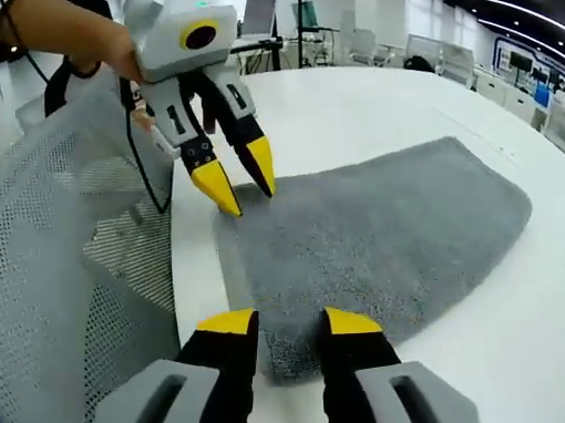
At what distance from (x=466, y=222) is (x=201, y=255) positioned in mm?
272

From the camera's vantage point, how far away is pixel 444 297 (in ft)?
0.478

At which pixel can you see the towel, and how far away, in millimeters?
(380, 237), 196 millimeters

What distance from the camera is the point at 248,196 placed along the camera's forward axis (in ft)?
0.808

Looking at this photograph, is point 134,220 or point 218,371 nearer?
point 218,371

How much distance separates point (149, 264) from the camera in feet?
0.590

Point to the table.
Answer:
(514,336)

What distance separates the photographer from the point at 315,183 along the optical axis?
257 millimetres

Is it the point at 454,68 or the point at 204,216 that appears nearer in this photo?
the point at 204,216

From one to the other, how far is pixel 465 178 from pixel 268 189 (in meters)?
0.269

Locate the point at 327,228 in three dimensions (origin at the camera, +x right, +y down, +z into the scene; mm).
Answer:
(40, 15, 208)

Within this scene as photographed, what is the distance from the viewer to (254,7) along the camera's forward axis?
28.55 inches

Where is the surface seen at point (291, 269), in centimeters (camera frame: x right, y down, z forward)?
(0.7, 4.6, 18.1)

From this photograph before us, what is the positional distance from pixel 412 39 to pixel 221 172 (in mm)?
3168

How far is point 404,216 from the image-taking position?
0.692 ft

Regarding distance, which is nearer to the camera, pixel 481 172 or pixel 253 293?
pixel 253 293

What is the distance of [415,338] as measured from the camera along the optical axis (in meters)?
0.128

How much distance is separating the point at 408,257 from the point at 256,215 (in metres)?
0.145

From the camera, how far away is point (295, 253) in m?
0.192
